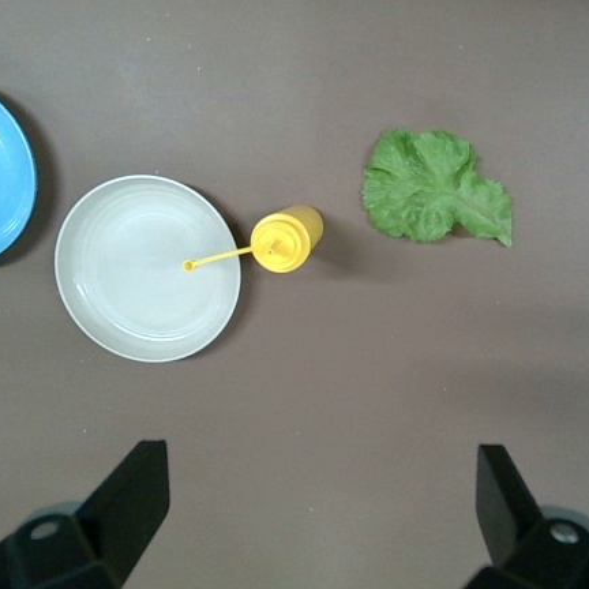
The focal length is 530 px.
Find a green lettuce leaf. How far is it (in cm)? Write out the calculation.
Location: (423, 186)
Endpoints: (364, 183), (505, 189)
Size in pixels = √((505 − 364)² + (189 − 183)²) = 141 px
True size ≈ 14.4 cm
Depth = focal length × true size / size in pixels = 530 × 14.4 / 141 = 54.1 cm
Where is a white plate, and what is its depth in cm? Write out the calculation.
Location: (130, 233)
Endpoints: (55, 269), (239, 269)
Size in pixels = 239 − 55 = 184 px
True size ≈ 19.4 cm
Depth = focal length × true size / size in pixels = 530 × 19.4 / 184 = 55.9 cm
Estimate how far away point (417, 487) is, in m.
0.603
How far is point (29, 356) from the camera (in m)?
0.595
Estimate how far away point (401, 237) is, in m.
0.558
